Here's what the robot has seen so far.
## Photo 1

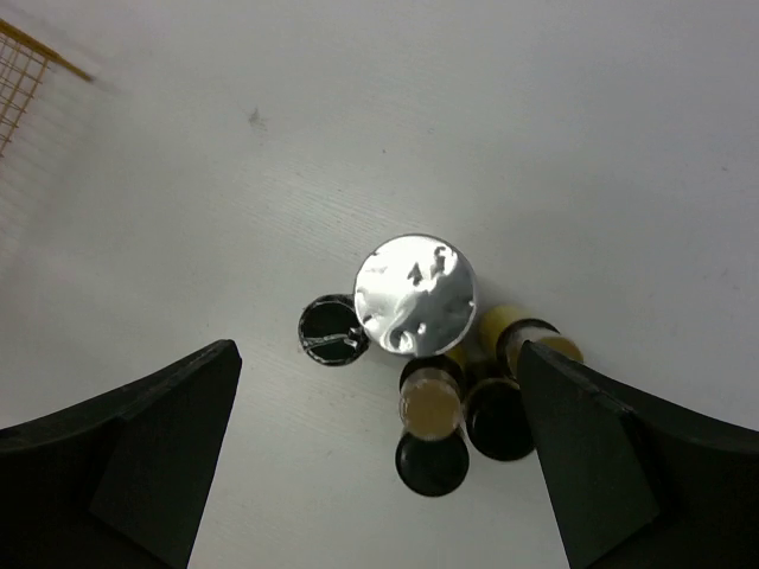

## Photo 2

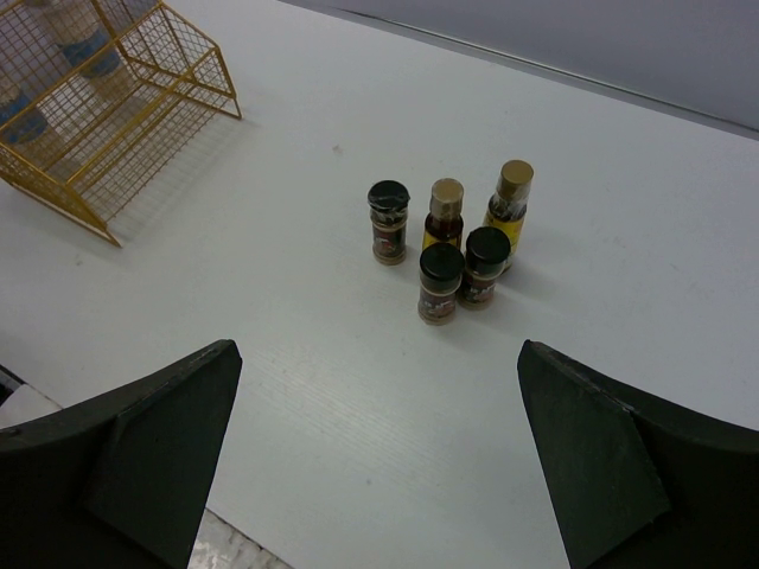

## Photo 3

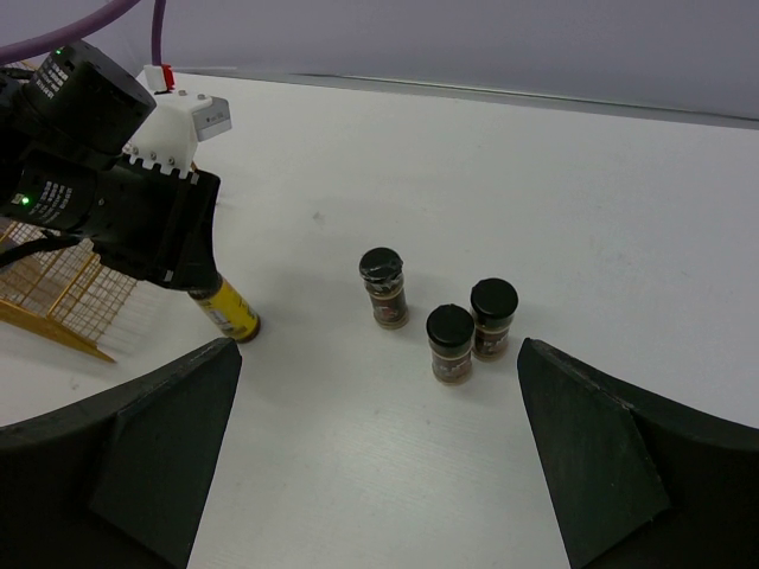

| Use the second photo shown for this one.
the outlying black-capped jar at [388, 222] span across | 37 millimeters |
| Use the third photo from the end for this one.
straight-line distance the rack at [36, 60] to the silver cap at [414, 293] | 420 millimeters |
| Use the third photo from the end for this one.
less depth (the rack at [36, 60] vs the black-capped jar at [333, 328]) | The black-capped jar |
